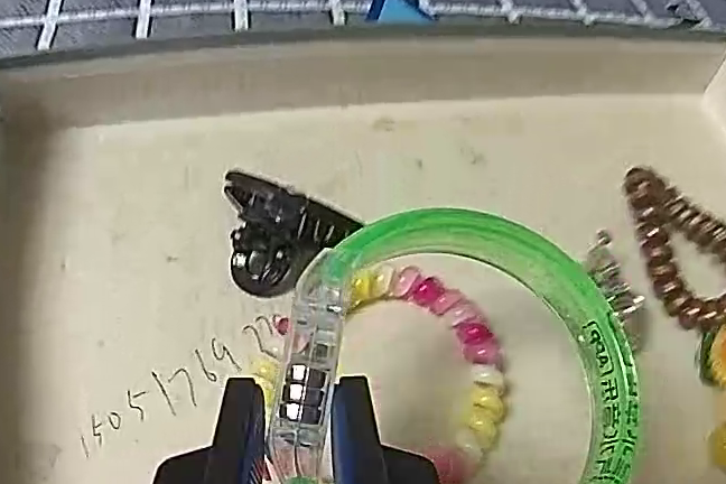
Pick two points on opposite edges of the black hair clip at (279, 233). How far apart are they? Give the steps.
Actual span ≈ 3.1 cm
Endpoints: (253, 296), (297, 192)
Apparent span = √((297 - 253)² + (296 - 192)²) = 113 px
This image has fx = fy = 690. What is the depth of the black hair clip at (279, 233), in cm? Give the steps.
Depth = focal length · actual span / apparent span = 690 · 3.1 / 113 = 18.9 cm
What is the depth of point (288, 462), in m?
0.125
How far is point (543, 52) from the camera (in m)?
0.233
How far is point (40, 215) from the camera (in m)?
0.202
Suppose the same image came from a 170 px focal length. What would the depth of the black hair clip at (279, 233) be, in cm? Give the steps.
Depth = focal length · actual span / apparent span = 170 · 3.1 / 113 = 4.7 cm
